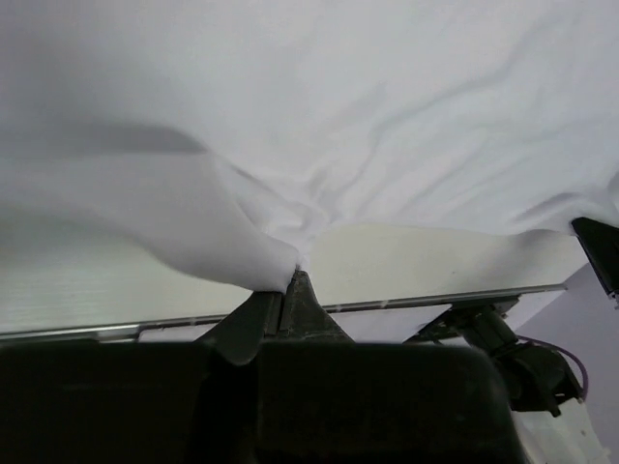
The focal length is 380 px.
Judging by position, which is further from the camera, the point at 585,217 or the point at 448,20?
the point at 585,217

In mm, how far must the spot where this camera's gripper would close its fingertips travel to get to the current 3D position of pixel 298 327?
62

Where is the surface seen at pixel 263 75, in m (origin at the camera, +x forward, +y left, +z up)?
(0.171, 0.017, 0.072)

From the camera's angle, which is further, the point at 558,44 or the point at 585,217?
the point at 585,217

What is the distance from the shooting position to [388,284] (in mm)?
385

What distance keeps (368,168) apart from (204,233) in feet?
0.364

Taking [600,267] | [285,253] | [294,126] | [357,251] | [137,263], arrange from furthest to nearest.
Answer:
[600,267], [357,251], [285,253], [137,263], [294,126]

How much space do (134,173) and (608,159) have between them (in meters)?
0.447

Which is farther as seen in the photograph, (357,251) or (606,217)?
(606,217)

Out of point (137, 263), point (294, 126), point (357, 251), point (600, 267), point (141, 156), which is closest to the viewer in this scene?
point (141, 156)

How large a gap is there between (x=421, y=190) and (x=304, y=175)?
0.109 metres

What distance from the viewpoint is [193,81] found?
0.160m

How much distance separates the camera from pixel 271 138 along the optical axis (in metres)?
0.197

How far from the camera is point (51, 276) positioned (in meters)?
0.204

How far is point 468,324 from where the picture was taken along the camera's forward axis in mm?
548

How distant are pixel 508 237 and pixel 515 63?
0.804 ft

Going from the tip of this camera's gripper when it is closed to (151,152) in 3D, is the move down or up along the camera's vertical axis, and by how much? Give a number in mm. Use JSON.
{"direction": "up", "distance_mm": 55}

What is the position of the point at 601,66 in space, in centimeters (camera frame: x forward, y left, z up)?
(26.8, -21.3, 12.1)

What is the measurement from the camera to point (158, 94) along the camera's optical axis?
0.158 meters

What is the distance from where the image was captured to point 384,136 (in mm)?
230

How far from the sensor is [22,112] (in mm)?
142

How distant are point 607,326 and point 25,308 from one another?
0.851m

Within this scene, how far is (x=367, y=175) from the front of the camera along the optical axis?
24.9 centimetres

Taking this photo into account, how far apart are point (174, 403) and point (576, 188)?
465 millimetres

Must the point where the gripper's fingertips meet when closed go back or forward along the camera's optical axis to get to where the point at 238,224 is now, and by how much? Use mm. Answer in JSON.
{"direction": "forward", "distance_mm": 76}

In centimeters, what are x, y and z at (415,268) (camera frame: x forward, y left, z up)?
(38.4, -11.4, -3.3)

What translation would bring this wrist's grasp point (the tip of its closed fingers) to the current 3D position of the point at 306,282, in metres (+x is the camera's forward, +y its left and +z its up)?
(-0.025, -0.007, 0.001)
